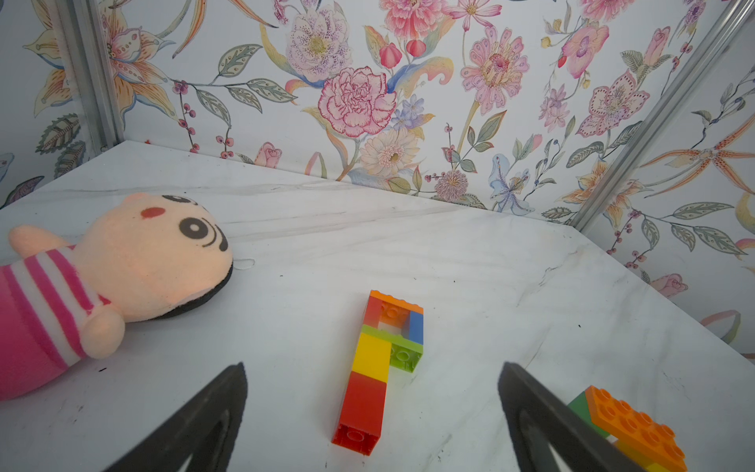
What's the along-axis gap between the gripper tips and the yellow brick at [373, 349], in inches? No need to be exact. 4 in.
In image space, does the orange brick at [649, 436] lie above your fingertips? No.
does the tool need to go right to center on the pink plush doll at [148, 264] No.
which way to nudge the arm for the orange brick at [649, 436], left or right Right.
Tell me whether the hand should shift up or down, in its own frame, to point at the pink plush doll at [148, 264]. Down.
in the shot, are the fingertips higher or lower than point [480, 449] Higher.
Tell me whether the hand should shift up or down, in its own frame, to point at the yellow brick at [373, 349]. Down.
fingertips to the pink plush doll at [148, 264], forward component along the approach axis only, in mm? 104 mm.
